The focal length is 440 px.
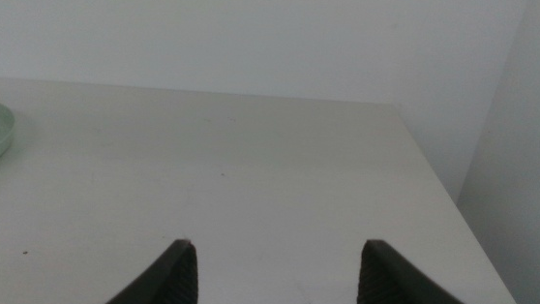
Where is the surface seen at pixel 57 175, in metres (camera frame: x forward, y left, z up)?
(0.410, 0.202, -0.023)

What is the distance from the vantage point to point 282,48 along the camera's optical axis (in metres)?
0.596

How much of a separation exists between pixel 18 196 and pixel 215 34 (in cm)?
32.0

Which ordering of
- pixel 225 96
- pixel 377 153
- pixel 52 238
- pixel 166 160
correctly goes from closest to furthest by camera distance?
1. pixel 52 238
2. pixel 166 160
3. pixel 377 153
4. pixel 225 96

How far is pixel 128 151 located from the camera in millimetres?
460

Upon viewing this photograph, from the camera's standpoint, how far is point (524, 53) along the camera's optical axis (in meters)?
0.576

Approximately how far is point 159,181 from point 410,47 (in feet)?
1.278

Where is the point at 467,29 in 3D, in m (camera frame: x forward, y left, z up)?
(0.594, -0.262, 0.162)

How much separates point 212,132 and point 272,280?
243mm

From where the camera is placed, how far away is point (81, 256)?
318 mm

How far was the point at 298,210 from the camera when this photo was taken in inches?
15.35

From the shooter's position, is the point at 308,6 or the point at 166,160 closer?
the point at 166,160

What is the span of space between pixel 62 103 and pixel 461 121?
1.829 feet

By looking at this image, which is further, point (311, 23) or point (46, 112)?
point (311, 23)

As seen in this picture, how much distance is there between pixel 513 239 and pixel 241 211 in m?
0.380

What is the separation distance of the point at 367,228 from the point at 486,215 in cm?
33.8

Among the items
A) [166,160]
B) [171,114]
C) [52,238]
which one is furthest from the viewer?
[171,114]

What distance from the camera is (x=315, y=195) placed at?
41.5cm

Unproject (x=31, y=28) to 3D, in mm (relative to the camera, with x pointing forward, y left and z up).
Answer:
(576, 319, 165)

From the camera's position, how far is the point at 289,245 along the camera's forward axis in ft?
1.142

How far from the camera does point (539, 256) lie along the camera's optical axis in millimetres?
512

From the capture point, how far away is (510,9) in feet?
1.914

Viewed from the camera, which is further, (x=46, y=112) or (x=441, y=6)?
(x=441, y=6)
